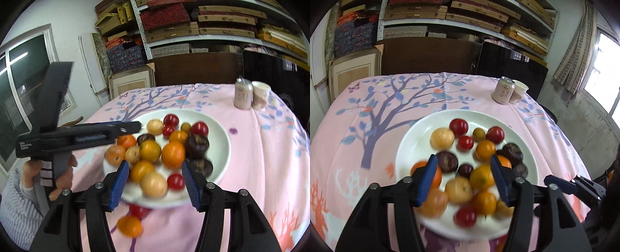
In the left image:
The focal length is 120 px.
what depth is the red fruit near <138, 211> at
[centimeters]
14.6
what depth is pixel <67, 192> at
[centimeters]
6.1
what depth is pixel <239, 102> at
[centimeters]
30.6
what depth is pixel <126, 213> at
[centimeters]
16.4
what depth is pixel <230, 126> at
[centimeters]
27.0
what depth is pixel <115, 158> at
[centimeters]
21.7
